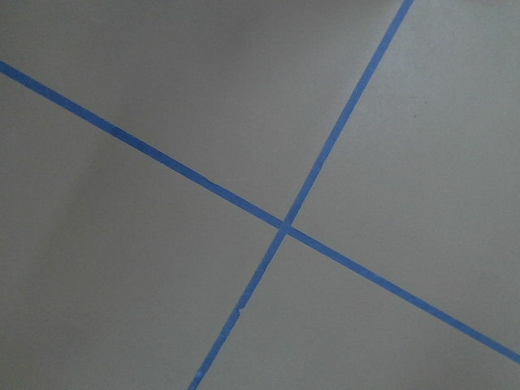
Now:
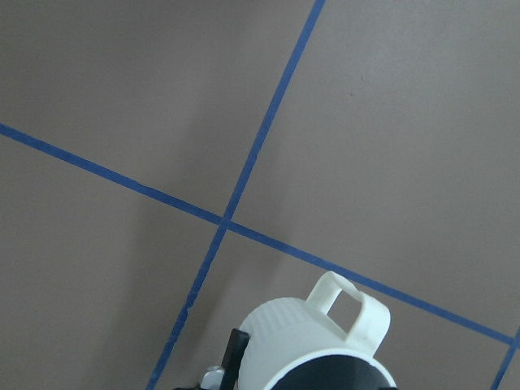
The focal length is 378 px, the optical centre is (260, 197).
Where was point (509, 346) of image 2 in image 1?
out of view
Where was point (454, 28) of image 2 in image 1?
[512, 65]
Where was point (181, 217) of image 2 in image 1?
[244, 217]
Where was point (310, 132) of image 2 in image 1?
[374, 147]
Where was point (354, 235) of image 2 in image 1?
[405, 251]
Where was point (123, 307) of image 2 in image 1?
[177, 302]
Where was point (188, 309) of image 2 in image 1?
[240, 309]
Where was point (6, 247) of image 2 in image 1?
[67, 231]
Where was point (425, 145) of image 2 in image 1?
[477, 171]
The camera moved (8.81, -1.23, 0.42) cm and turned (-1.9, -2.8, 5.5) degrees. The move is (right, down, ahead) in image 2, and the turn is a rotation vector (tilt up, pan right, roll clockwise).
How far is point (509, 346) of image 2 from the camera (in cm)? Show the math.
In image 1: out of view, so can't triangulate
Depth by eye ≈ 46.5 cm
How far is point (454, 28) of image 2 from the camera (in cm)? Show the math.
In image 1: (512, 65)
Lens distortion: small
With the camera's turn undone = (512, 65) rotated by (1.9, 2.8, -5.5) degrees = (528, 20)
Shift in x = 528 − 454 = 74 px
Pixels from centre = 528 − 260 = 268 px
Depth = (focal length × move right − pixels from centre × move ahead) / shift = (378 × 8.81 − 268 × 0.42) / 74 = (3330.18 − 112.56) / 74 = 3217.62 / 74 = 43.5 cm
